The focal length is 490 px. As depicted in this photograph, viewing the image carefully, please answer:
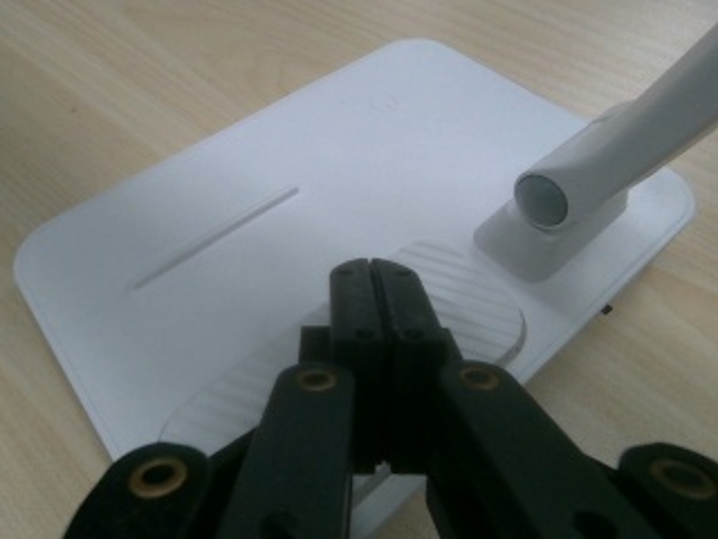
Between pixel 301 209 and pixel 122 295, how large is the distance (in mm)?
56

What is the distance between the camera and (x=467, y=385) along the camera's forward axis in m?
0.069

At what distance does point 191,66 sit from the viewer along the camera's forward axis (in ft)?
0.666

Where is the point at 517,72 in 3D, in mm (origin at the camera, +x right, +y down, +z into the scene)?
(66, -83, 211)

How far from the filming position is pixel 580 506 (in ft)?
0.160

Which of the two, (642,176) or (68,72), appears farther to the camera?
(68,72)

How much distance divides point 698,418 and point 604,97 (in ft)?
0.428

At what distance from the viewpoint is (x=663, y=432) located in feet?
0.428

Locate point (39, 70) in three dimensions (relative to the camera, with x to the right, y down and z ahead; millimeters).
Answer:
(-136, -85, 197)

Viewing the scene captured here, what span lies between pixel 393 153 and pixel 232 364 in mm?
89

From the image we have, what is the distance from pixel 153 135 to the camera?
17.9cm

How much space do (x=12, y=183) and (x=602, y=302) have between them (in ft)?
0.632

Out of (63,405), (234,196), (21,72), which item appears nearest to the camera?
(63,405)

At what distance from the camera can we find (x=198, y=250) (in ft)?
0.448

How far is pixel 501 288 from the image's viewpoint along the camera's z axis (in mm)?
130

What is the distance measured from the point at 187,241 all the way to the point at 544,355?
10.1cm

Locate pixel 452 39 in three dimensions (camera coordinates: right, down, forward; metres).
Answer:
(0.042, -0.104, 0.222)

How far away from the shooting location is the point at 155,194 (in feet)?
0.485

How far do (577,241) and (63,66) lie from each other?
0.695 feet

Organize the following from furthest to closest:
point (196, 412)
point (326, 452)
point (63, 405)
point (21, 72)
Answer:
point (21, 72)
point (63, 405)
point (196, 412)
point (326, 452)

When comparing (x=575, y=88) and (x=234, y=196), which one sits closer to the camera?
(x=234, y=196)

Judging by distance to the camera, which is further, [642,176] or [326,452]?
[642,176]

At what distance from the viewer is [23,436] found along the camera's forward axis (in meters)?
0.118
